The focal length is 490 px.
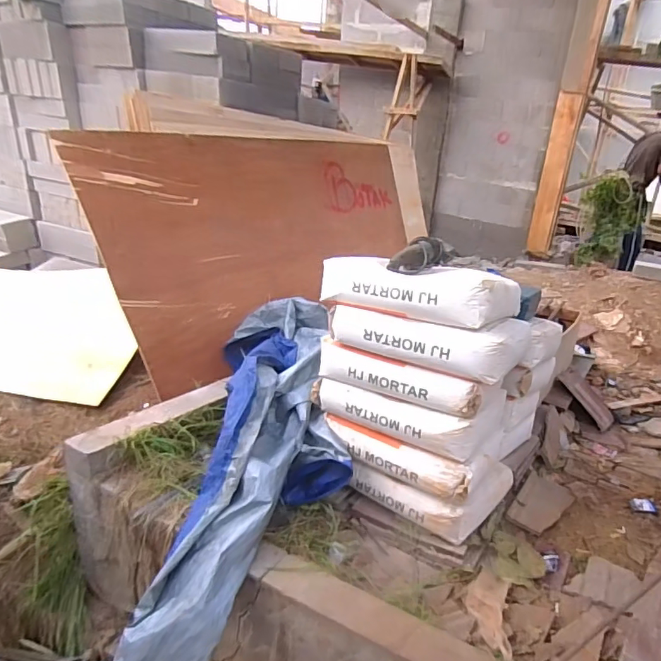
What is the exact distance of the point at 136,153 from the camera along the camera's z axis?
2.176 m

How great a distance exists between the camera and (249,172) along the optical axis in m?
2.547

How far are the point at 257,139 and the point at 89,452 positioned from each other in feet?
5.321

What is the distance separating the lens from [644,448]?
6.264ft

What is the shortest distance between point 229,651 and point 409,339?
1.054m

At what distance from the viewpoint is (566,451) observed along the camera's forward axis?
1908 millimetres

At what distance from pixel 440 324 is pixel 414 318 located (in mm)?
71

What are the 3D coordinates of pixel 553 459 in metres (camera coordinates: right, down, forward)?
(0.889, 0.517, 1.810)

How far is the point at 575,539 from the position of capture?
1420 millimetres

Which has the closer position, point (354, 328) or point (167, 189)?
point (354, 328)

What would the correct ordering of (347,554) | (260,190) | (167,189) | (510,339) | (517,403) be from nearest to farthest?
(510,339) < (347,554) < (517,403) < (167,189) < (260,190)

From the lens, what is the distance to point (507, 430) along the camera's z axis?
5.082 ft

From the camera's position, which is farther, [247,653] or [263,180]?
[263,180]

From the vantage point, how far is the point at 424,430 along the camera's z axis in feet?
4.388

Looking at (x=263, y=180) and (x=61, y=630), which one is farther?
(x=263, y=180)

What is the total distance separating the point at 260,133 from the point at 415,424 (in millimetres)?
1804

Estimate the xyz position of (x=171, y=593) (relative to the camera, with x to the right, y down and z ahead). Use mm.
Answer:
(-383, 656, 1241)

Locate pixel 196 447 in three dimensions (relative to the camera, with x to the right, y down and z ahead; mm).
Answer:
(-444, 411, 1758)

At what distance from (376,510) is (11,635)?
123.7 cm

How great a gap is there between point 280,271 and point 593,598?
2090 millimetres

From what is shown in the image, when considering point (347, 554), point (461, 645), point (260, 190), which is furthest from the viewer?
point (260, 190)

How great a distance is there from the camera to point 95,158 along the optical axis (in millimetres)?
2082

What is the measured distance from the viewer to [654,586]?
1.207 meters
